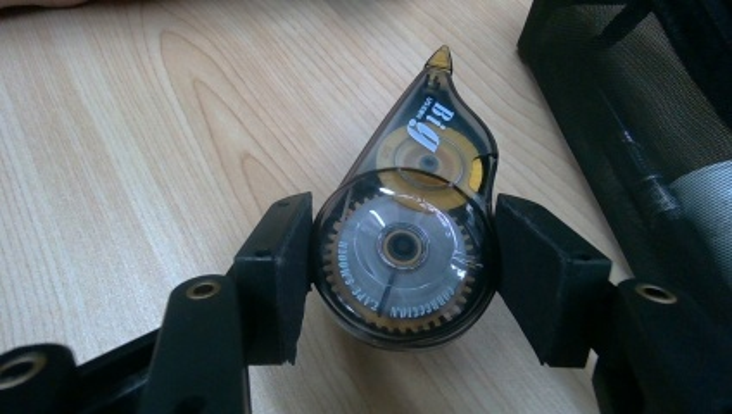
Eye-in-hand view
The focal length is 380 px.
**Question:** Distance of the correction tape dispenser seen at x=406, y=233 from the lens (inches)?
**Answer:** I'd estimate 3.5 in.

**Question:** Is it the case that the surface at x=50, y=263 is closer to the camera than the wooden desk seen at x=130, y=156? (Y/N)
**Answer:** Y.

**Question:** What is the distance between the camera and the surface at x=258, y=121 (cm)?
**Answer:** The depth is 16.5 cm.

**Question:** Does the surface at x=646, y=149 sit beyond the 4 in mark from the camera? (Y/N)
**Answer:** Y.

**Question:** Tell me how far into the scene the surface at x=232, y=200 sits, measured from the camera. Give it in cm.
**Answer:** Looks like 14.7 cm.

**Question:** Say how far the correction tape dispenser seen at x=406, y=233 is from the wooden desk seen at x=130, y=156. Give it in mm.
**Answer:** Best guess: 127 mm.

